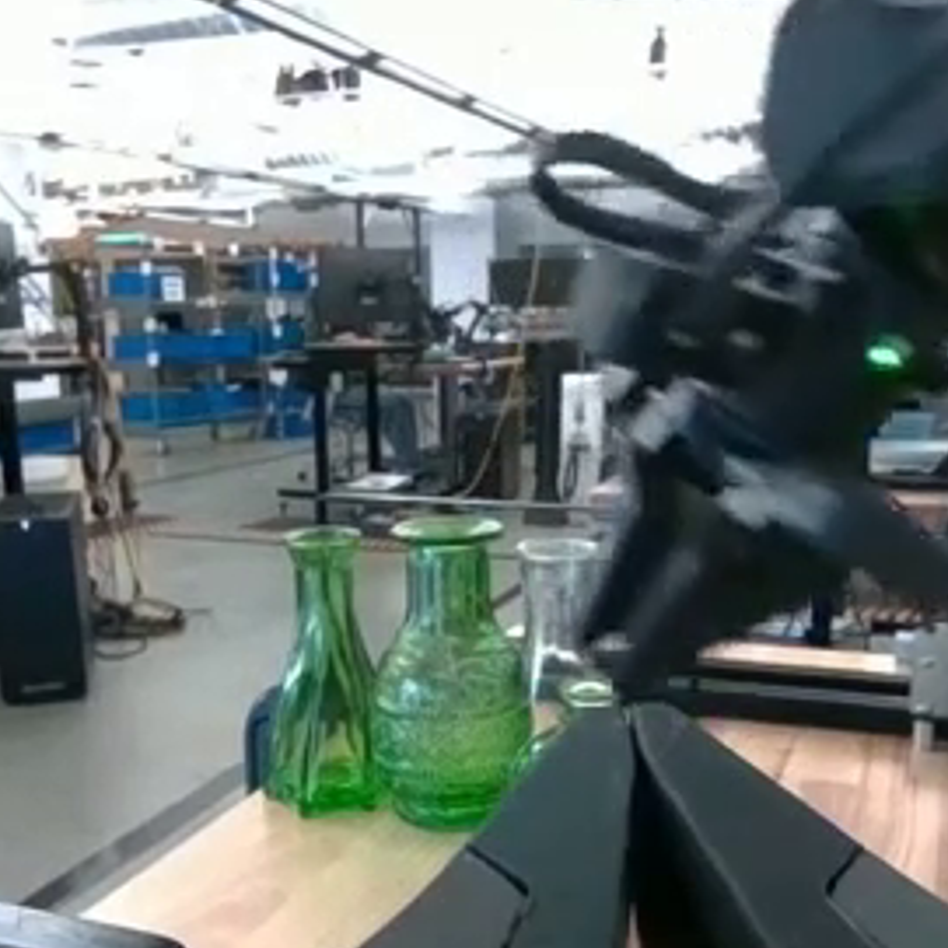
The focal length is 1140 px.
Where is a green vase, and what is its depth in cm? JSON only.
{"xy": [446, 687], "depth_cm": 50.4}
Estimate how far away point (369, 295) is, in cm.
520.9
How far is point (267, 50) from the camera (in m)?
5.122
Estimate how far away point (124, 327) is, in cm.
526.2
